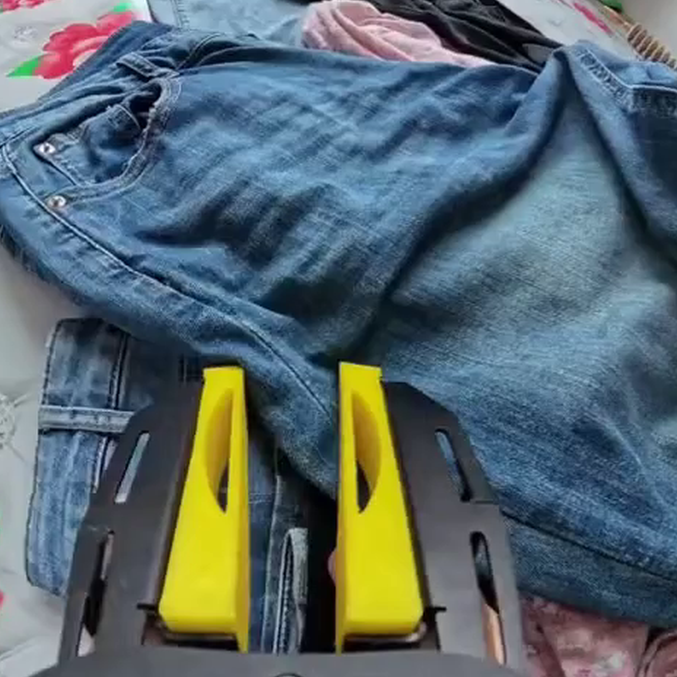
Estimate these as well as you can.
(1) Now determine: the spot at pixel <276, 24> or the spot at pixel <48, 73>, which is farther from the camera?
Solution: spot at pixel <276, 24>
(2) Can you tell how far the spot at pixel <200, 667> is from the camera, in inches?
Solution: 1.6
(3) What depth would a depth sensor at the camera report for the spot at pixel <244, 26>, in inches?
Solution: 12.5
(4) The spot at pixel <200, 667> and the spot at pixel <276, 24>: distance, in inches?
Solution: 17.4
